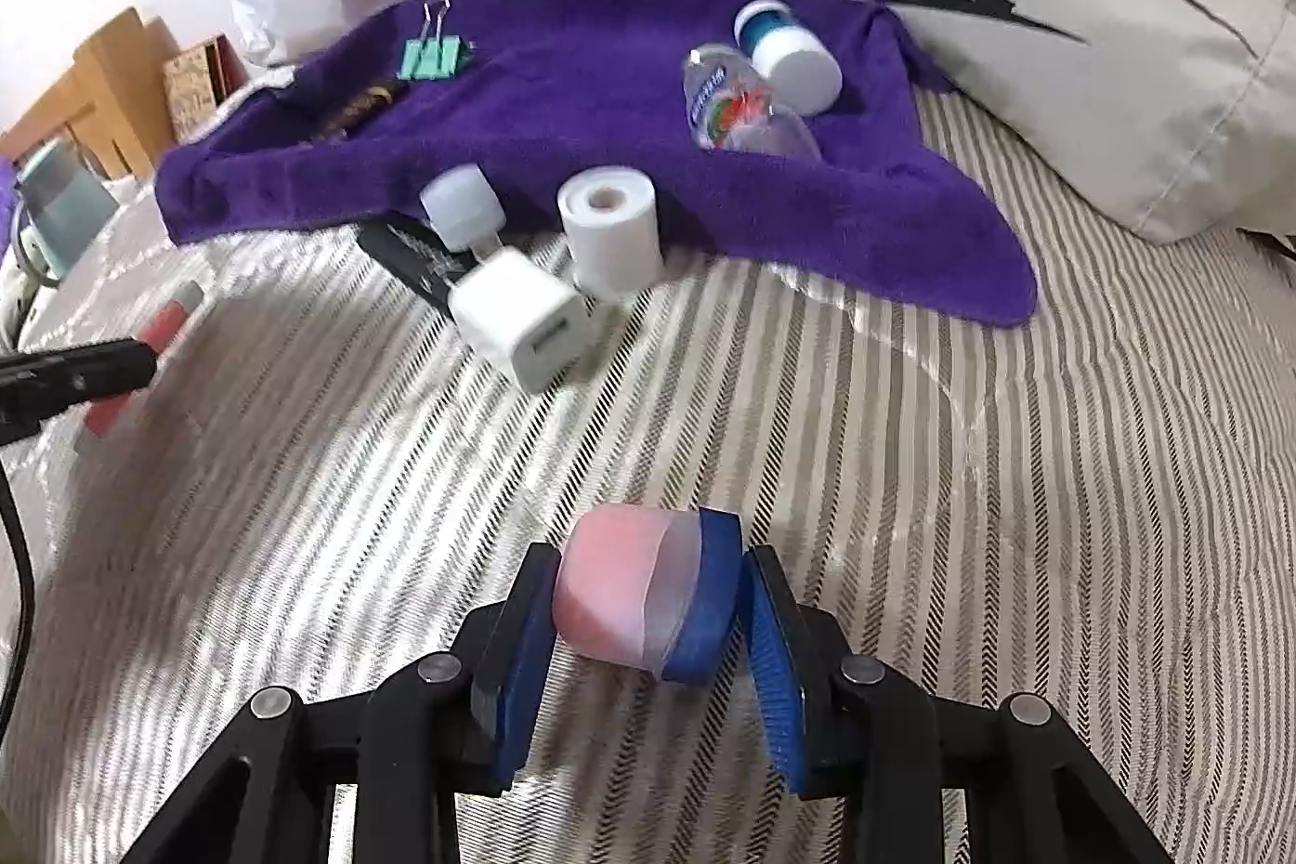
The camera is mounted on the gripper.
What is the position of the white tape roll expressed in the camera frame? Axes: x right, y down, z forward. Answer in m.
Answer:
(-0.014, -0.063, 0.167)
